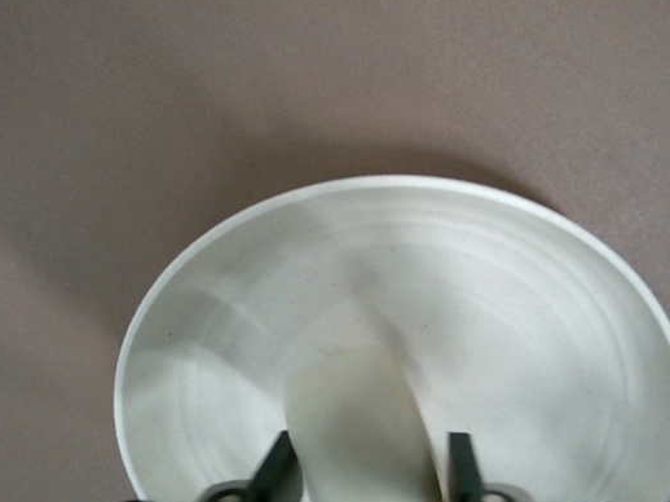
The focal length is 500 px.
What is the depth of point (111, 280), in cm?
17.8
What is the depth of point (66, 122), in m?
0.16
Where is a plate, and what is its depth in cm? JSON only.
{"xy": [505, 295], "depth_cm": 16.6}
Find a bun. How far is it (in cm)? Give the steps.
Position in the image: (361, 457)
Endpoints: (303, 478), (427, 429)
Span in the image = √((427 − 303)² + (478 − 429)²) = 133 px
True span ≈ 3.9 cm
Depth = focal length × true span ÷ span in the image = 500 × 3.9 ÷ 133 = 14.7 cm
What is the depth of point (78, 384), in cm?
19.7
